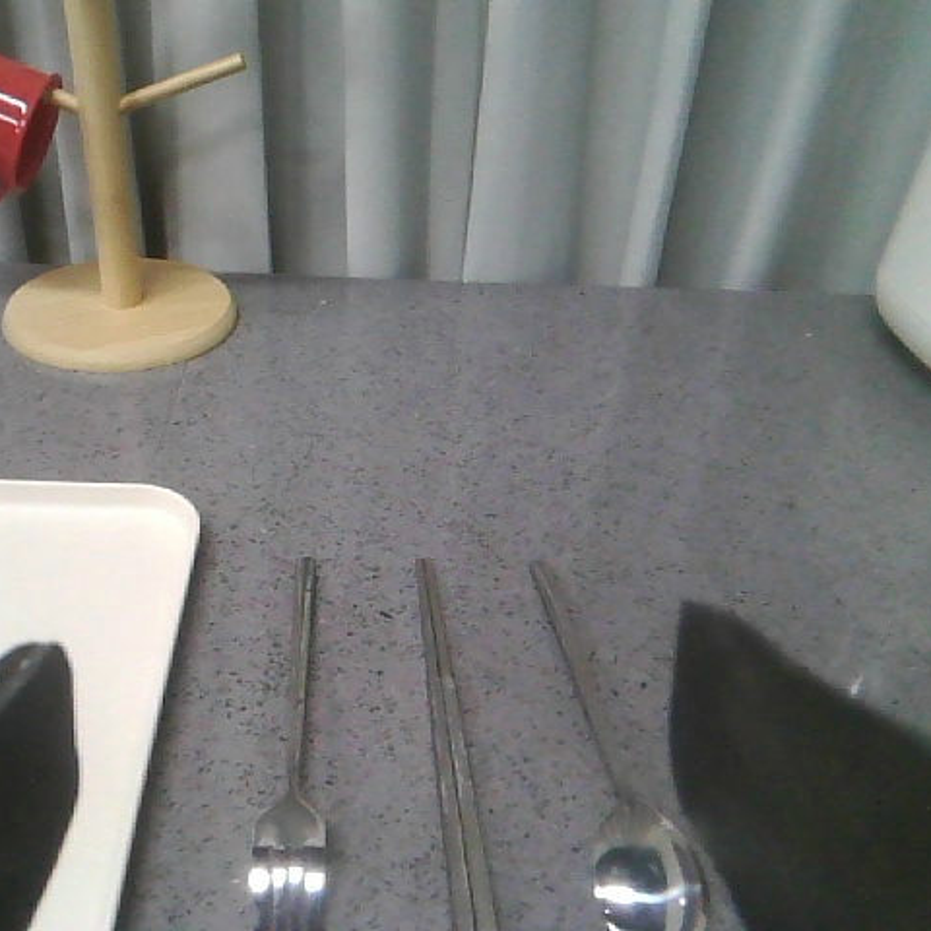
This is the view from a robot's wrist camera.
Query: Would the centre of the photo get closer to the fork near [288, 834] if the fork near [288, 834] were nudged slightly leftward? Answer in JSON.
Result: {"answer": "no"}
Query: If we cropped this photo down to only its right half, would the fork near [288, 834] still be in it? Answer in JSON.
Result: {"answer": "no"}
